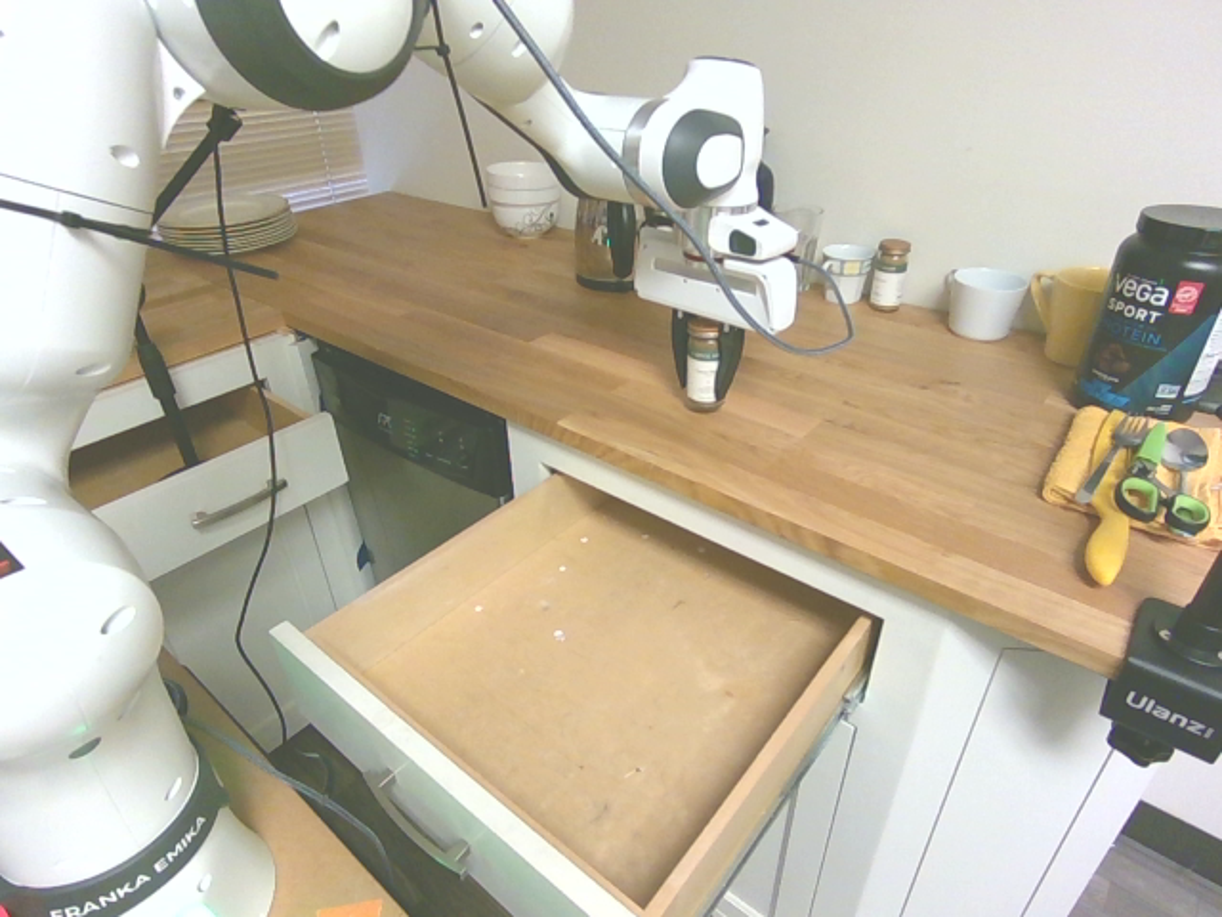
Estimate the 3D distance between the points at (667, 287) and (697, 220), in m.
0.107
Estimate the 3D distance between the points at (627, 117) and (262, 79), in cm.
38.9
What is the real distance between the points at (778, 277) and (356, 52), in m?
0.489
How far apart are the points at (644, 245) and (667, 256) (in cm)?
3.3
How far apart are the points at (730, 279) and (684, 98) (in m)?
0.192
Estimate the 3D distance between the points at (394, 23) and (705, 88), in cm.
39.3
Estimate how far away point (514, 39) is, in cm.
46.4
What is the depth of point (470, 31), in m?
0.452
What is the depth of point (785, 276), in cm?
74.4
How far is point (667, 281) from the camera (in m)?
0.838
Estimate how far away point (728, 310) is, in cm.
79.3
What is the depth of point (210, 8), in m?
0.317
